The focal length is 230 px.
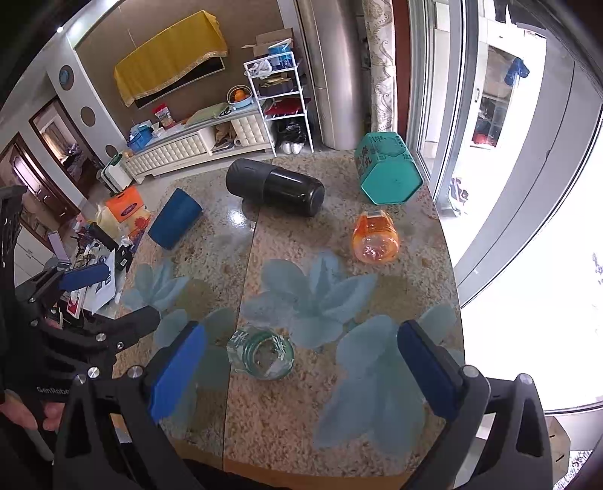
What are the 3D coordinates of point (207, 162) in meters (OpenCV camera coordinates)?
(-0.938, -0.911, 1.988)

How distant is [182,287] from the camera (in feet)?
1.249

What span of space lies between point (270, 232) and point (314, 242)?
3.26 inches

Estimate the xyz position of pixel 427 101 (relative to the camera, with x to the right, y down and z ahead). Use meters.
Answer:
(0.808, -1.009, 1.096)

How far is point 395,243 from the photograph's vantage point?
290 mm

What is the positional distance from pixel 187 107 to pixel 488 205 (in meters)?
2.604

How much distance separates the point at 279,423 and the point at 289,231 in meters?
0.301

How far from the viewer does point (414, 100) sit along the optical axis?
1.117 meters

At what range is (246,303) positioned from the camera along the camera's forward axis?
343mm

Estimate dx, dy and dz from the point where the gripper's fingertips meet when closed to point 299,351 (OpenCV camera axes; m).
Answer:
(-0.006, 0.092, 0.164)

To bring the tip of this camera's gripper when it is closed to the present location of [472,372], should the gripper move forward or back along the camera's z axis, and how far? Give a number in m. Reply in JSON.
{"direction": "back", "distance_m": 0.068}

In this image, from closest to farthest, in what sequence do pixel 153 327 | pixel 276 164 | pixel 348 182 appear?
pixel 153 327, pixel 348 182, pixel 276 164

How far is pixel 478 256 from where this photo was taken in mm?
647

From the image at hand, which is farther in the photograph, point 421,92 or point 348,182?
point 421,92

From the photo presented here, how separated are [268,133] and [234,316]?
1.622 metres

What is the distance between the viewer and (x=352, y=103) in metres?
1.307

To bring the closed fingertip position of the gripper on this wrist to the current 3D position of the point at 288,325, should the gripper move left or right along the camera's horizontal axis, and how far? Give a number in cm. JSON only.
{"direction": "left", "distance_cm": 2.3}

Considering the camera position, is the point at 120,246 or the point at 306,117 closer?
the point at 120,246

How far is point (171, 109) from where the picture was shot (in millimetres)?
1665

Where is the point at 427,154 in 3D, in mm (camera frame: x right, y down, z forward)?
(934, -769, 1447)

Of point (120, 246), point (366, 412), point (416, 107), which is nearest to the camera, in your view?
point (366, 412)

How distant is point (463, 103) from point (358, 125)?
0.949 meters

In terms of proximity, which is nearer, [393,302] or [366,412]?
[366,412]

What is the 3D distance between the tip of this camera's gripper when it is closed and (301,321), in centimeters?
19.2

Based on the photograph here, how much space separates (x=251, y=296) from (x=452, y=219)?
4.189 feet

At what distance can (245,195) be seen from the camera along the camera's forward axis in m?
0.403

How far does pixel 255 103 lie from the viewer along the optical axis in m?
1.511
